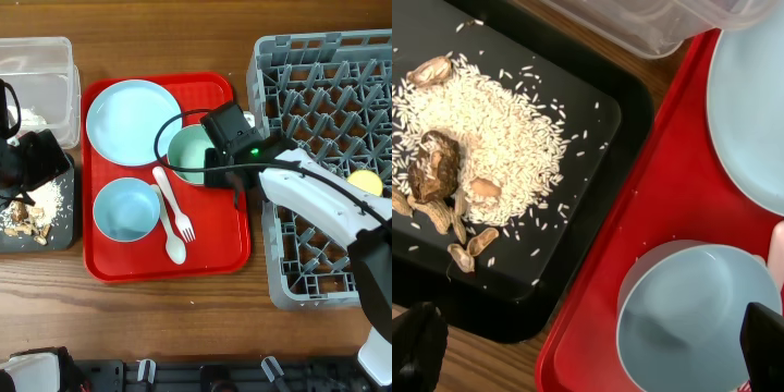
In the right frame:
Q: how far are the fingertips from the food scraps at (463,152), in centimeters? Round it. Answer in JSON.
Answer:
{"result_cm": 16}
